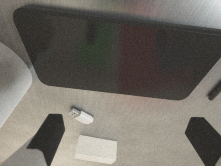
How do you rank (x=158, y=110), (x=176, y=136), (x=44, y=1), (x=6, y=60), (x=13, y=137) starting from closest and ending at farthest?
1. (x=44, y=1)
2. (x=6, y=60)
3. (x=158, y=110)
4. (x=176, y=136)
5. (x=13, y=137)

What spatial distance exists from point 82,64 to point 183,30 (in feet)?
0.267

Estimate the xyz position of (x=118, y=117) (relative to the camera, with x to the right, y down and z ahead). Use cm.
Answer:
(1.2, 5.1, 18.8)

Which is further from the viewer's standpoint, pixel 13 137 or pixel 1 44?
pixel 13 137

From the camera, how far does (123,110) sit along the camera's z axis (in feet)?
0.572

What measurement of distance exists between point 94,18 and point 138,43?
0.035 metres

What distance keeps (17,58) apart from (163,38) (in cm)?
12.9

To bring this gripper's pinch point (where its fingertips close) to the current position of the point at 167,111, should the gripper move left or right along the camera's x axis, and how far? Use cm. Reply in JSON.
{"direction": "right", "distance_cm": 6.5}

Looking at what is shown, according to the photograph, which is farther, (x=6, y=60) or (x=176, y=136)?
(x=176, y=136)

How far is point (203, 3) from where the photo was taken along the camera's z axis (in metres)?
0.081

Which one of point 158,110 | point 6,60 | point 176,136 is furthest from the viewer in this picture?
point 176,136

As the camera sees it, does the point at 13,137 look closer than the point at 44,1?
No

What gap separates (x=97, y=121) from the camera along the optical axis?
20.1cm

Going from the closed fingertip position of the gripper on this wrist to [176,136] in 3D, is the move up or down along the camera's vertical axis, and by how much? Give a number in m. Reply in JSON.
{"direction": "down", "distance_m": 0.067}

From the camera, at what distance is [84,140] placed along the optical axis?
0.239m

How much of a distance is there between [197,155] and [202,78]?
247 mm

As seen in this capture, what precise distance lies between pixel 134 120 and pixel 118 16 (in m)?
0.148

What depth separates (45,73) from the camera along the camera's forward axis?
123mm

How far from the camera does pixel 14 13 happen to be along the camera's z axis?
0.087m

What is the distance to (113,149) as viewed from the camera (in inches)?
9.44

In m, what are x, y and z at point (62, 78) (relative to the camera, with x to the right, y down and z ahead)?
(-0.047, -0.004, 0.127)

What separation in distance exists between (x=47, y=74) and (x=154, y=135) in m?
0.196

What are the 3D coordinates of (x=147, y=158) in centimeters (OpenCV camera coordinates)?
(9.4, 18.9, 31.9)

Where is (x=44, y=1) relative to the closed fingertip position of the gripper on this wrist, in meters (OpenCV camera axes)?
(-0.055, -0.081, 0.008)

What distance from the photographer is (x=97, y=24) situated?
3.43 inches

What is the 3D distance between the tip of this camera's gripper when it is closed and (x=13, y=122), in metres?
0.242

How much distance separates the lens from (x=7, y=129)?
254 millimetres
